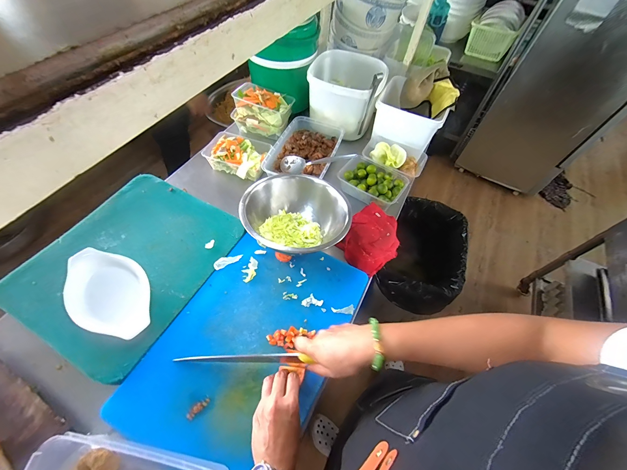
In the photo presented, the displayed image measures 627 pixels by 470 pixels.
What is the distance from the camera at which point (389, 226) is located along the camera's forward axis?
2.199 feet

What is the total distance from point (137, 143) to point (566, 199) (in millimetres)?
2976

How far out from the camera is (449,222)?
1.089 meters

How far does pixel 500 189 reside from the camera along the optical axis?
1834mm

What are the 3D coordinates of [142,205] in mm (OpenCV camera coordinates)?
(-420, -72, 645)

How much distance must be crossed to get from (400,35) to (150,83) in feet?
3.226

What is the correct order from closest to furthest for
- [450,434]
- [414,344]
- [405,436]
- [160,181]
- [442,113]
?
[450,434] → [405,436] → [414,344] → [160,181] → [442,113]

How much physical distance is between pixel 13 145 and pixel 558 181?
2678 mm

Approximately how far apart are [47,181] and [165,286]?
49.5 centimetres

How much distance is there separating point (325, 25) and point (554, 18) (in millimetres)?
1123

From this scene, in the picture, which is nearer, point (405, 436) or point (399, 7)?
point (405, 436)

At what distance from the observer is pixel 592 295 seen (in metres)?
1.091

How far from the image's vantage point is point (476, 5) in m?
1.573

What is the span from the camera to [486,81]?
5.640 feet

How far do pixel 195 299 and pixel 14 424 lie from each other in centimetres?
31.0

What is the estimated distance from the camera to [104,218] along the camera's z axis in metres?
0.621

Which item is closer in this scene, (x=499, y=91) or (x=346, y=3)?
(x=346, y=3)

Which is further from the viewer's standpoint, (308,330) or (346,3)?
(346,3)

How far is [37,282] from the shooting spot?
515 mm

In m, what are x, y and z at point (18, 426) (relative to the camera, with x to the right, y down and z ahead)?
(-0.461, 0.300, 0.412)

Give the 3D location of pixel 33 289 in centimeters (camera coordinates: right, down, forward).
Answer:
(-53.8, 10.4, 50.7)

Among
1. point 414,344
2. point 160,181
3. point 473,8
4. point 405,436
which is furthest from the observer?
point 473,8

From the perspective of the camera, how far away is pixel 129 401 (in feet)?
1.426
